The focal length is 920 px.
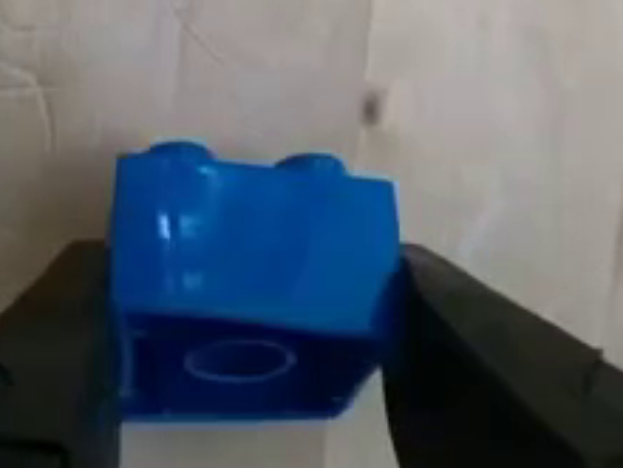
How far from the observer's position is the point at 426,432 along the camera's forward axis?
9.4 cm

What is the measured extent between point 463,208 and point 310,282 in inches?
2.20

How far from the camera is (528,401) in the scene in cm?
7.5

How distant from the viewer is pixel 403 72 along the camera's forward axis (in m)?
0.14

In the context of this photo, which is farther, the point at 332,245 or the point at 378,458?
the point at 378,458

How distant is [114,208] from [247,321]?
0.02 metres

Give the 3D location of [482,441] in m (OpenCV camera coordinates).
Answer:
(0.014, 0.017, 0.083)

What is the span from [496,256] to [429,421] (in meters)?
0.06

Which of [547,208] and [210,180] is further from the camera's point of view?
[547,208]

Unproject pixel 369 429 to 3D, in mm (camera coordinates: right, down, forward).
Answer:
(8, 29, 143)

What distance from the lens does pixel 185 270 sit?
0.09 metres

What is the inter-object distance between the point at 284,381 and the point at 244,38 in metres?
0.05

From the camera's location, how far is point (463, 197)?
0.14 meters

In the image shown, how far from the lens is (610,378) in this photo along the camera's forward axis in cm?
7.8

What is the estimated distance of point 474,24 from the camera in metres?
0.14

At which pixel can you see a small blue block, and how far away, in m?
(250,290), 0.092 m

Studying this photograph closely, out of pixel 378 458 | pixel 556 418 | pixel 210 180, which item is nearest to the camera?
pixel 556 418

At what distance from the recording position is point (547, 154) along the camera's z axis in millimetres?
149
